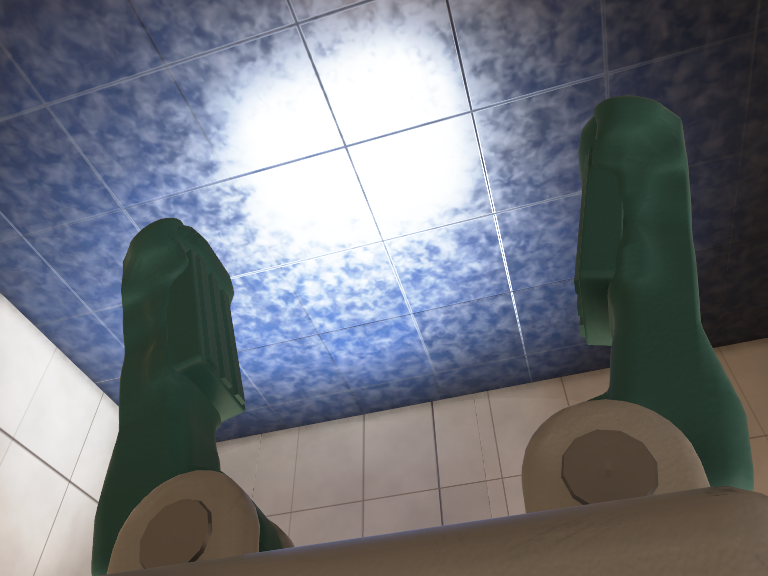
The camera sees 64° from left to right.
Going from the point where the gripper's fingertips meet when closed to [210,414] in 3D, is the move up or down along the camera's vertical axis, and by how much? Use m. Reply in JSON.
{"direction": "down", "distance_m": 0.037}

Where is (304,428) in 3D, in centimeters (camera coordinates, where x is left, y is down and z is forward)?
(29.0, 51.3, 223.8)

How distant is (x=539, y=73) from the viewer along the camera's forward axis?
1329 millimetres

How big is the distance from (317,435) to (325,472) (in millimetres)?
158

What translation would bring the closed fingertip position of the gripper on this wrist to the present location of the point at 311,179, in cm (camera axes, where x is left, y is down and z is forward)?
(17.9, -25.0, 138.6)

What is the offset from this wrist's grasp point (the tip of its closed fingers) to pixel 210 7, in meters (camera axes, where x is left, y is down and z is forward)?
(0.347, -0.543, 1.100)

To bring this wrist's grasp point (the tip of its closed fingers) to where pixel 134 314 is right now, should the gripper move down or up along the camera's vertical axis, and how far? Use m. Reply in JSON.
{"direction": "down", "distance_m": 0.021}

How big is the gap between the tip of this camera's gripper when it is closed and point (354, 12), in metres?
1.236

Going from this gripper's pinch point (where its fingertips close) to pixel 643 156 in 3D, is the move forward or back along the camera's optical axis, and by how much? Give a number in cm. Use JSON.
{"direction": "back", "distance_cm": 2.7}

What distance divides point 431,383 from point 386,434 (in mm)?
239

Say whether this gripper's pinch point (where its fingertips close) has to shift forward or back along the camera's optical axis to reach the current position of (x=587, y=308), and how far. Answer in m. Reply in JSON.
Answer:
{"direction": "back", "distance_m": 0.034}

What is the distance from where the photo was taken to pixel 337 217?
1.590 metres

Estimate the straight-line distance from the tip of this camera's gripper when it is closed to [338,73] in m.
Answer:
1.283

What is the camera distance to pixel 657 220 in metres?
0.089

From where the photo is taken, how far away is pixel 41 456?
5.801 ft

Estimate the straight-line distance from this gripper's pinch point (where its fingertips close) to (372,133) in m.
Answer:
1.346

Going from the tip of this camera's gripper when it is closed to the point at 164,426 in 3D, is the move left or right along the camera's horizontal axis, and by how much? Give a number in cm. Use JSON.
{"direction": "left", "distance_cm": 3.3}

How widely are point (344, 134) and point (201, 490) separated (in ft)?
4.599

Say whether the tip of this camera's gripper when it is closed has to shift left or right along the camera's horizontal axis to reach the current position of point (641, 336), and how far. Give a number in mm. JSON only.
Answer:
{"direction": "right", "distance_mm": 31}

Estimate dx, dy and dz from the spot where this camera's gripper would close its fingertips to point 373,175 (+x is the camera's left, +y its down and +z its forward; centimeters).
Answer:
(2.7, -25.9, 138.1)
